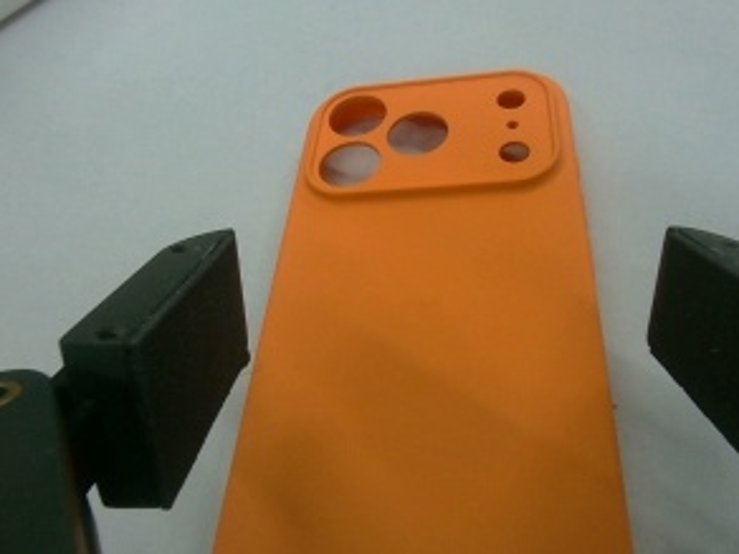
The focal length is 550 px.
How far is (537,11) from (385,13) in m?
0.06

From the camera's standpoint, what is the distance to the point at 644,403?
0.349 feet

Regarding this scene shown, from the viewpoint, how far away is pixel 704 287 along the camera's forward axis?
0.266ft

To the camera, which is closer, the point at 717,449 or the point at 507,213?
the point at 717,449

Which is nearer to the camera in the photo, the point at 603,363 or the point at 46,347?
the point at 603,363

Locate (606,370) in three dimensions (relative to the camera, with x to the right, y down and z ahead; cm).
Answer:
(4.5, 1.8, 10.2)

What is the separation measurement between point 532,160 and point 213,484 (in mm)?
105

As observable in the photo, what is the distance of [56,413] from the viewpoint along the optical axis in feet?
0.21

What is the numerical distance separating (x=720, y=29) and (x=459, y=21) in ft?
0.27

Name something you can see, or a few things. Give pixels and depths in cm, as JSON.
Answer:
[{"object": "case", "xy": [444, 350], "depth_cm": 11.1}]

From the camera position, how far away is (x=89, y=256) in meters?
0.17

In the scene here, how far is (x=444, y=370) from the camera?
0.358ft

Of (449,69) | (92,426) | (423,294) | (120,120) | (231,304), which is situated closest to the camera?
(92,426)

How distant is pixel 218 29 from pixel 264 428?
17.7 cm

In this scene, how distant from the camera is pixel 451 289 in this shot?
0.390 ft

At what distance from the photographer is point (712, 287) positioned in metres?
0.08

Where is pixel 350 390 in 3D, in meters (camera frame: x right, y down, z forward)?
(-0.004, 0.023, 0.111)

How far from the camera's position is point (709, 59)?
154mm
